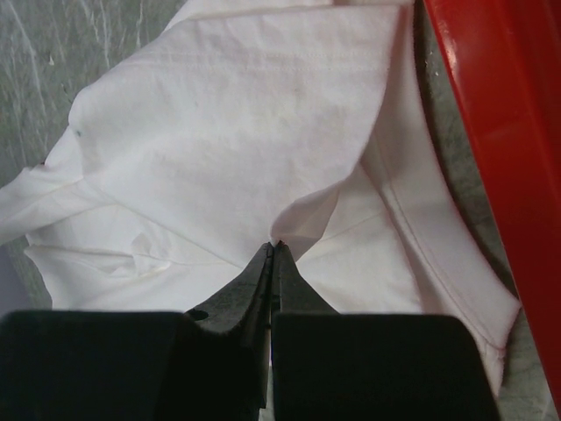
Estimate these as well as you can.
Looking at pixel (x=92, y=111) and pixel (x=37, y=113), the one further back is pixel (x=37, y=113).
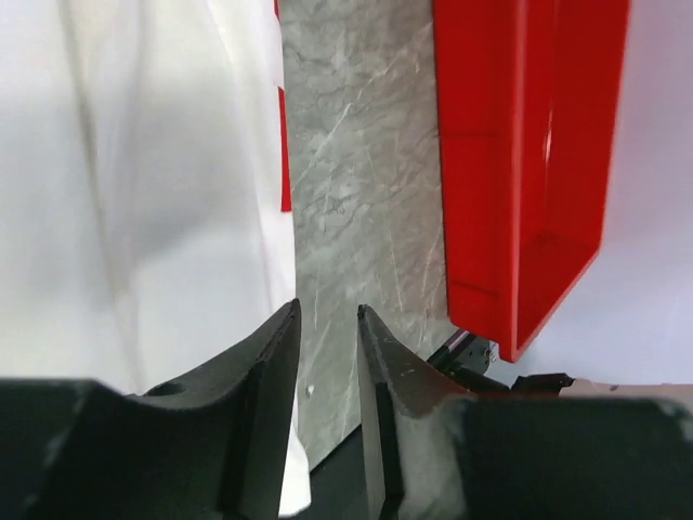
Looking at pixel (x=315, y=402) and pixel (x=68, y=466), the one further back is pixel (x=315, y=402).
